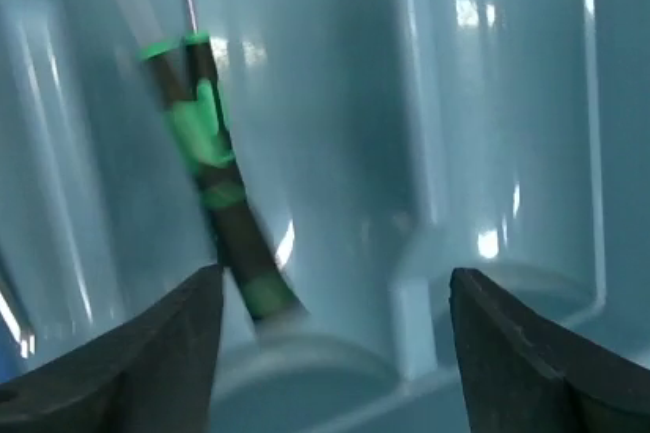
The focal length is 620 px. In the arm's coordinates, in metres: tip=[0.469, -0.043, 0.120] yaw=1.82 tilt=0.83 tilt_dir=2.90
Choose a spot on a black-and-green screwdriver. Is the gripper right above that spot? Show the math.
Black-and-green screwdriver: at (211, 166)
Going straight down, the gripper lands at: (217, 217)
Offset right in the picture ≈ -0.001 m
Offset up in the picture ≈ 0.020 m
Picture right, in the arm's axes = (cos(yaw), sin(yaw)) = (cos(1.82), sin(1.82)) = (-0.247, 0.969)
Picture up, in the arm's axes = (-sin(yaw), cos(yaw)) = (-0.969, -0.247)
Move = offset right * picture right + offset up * picture up = -0.001 * (-0.247, 0.969) + 0.020 * (-0.969, -0.247) = (-0.019, -0.006) m
New position = tip + move = (0.469, -0.043) + (-0.019, -0.006) = (0.450, -0.049) m
Length of the move = sqrt((-0.019)^2 + (-0.006)^2) = 0.01992 m
Lined up (within 0.02 m)? 0.01992 < 0.02, so yes
